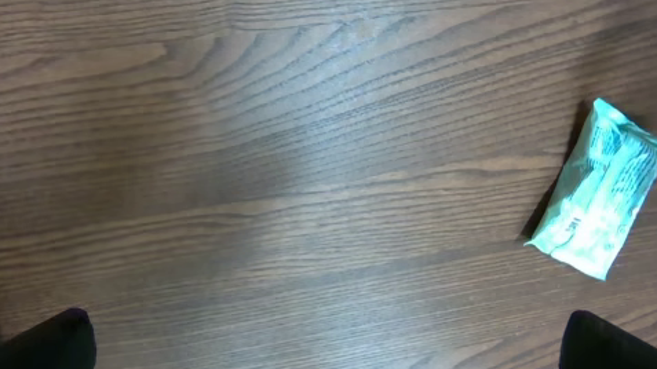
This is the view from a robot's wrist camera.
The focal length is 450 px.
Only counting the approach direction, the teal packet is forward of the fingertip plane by 259 millimeters.
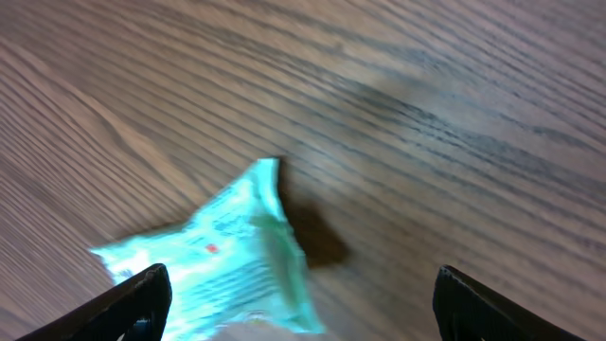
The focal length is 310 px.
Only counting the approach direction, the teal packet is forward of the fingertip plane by 45 millimeters.
